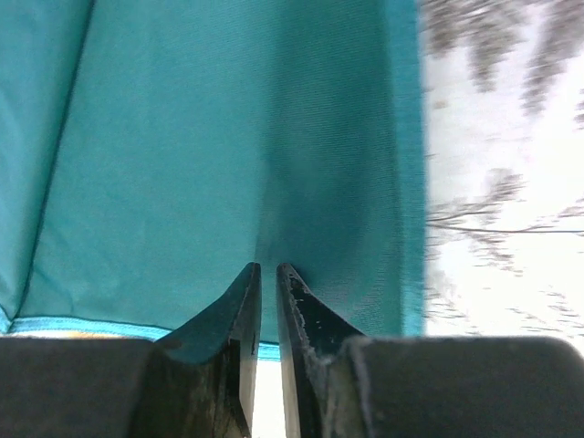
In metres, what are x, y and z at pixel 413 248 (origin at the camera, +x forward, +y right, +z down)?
(0.128, 0.039, 0.009)

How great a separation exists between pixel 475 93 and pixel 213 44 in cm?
7.7

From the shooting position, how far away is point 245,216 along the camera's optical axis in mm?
148

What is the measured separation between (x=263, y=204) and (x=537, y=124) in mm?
86

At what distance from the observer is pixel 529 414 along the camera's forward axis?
0.100 ft

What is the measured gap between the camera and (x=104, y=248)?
0.18 metres

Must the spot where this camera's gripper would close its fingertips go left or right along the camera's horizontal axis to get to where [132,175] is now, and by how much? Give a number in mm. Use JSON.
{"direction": "left", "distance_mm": 56}

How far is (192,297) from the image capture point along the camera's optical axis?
0.18 metres

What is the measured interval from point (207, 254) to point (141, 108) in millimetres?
62

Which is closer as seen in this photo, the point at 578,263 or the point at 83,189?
the point at 578,263

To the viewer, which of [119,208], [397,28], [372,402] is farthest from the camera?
[119,208]

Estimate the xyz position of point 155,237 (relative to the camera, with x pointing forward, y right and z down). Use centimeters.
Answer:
(16.9, -6.0, 0.8)

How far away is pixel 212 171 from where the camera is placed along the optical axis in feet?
0.47

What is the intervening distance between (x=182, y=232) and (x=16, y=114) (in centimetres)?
8.5

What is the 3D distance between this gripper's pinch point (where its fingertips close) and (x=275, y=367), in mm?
57

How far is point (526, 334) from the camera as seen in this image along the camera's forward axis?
0.13 m

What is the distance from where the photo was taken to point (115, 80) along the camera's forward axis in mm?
139

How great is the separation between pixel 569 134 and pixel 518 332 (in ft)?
0.21

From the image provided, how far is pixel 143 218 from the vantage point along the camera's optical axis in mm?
166

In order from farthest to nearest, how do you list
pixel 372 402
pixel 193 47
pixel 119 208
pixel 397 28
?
pixel 119 208 → pixel 193 47 → pixel 397 28 → pixel 372 402

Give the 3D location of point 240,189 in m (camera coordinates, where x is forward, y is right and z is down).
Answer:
(0.144, -0.019, -0.011)

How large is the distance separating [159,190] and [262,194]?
0.148 feet

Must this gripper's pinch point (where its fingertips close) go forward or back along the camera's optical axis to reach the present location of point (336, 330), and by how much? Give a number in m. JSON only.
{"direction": "back", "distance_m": 0.066}

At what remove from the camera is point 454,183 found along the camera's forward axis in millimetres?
117

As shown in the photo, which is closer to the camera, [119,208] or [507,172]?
[507,172]

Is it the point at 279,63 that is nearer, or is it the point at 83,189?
the point at 279,63

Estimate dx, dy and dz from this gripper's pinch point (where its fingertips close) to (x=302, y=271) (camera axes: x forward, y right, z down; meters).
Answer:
(0.001, 0.013, 0.000)
